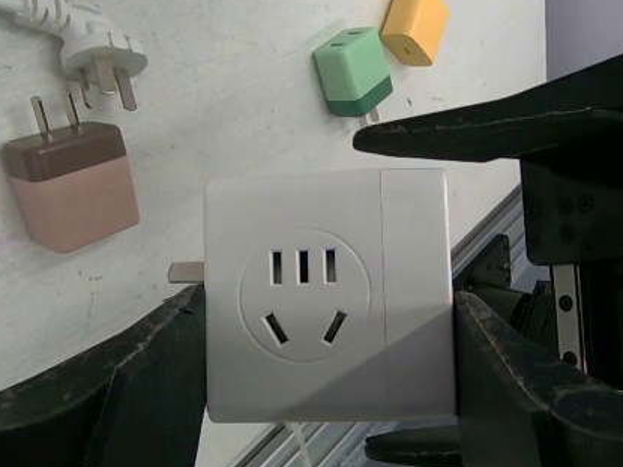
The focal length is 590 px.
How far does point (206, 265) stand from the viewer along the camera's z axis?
143mm

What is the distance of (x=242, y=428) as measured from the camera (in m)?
0.376

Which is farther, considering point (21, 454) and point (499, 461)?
point (499, 461)

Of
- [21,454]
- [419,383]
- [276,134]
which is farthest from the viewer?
[276,134]

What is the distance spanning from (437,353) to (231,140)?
0.736 ft

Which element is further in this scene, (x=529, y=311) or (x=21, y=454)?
(x=529, y=311)

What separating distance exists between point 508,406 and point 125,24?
0.815 feet

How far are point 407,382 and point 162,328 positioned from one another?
55 mm

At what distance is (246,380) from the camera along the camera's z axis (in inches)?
5.42

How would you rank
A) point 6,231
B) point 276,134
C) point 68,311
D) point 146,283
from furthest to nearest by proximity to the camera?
point 276,134
point 146,283
point 68,311
point 6,231

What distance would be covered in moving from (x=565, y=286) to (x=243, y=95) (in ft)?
0.669

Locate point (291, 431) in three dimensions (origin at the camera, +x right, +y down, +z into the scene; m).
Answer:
(-0.013, 0.140, 0.418)

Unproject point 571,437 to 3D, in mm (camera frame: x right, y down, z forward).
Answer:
(29, 23, 63)

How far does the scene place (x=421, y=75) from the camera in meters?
0.458

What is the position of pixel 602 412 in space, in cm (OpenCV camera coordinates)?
(3.6, 2.2, 7.1)

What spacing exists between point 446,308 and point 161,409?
0.212 ft

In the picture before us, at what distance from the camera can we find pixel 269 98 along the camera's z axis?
0.345m

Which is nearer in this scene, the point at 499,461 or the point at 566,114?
the point at 499,461

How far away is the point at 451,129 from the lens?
0.165 metres

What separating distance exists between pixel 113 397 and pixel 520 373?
62 mm

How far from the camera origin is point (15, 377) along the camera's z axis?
264mm

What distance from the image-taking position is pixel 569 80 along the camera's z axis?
6.31 inches

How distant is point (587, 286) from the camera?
20.0 centimetres
